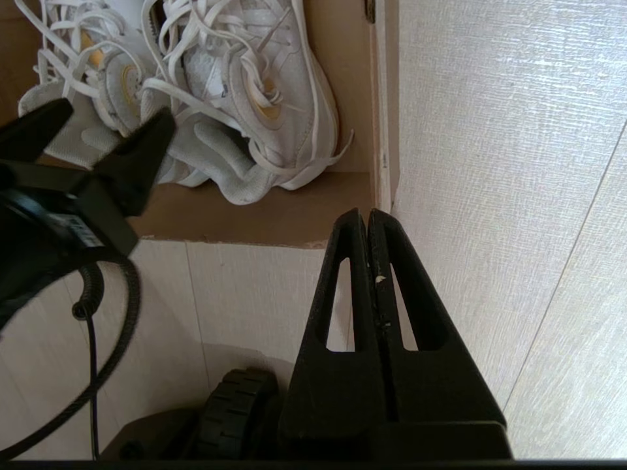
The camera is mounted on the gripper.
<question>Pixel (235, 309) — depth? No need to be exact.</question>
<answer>540 millimetres.</answer>
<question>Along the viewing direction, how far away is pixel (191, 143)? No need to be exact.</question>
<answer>298 millimetres.</answer>
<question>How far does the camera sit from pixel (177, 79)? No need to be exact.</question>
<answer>274 millimetres.</answer>
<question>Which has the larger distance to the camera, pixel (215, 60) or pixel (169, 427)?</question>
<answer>Pixel (169, 427).</answer>
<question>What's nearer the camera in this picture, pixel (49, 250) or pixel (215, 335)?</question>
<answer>Pixel (49, 250).</answer>
